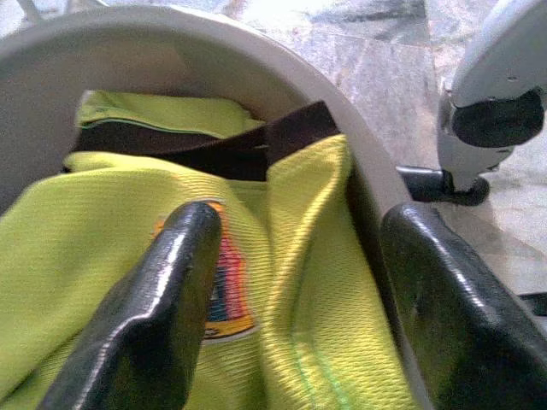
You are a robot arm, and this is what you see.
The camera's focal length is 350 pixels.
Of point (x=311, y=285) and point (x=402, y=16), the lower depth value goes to point (x=311, y=285).
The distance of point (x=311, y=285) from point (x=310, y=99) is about 8 cm.
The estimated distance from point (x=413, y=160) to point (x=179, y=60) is 61 cm.
